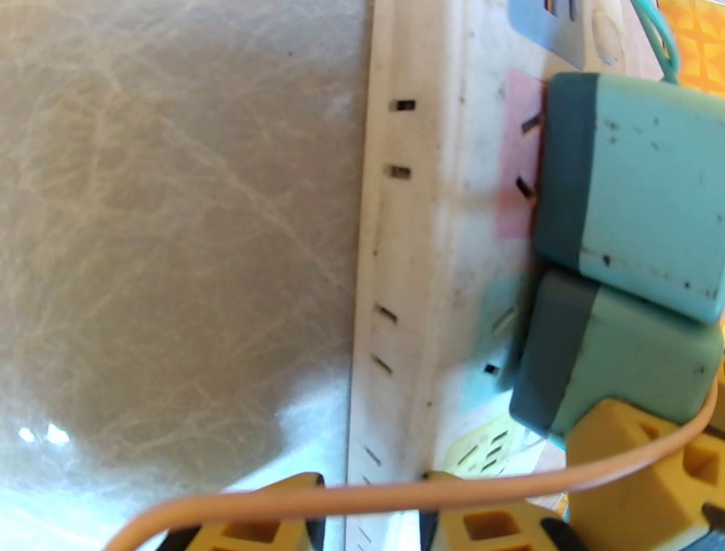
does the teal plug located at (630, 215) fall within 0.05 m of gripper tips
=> no
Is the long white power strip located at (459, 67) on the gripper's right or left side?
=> right
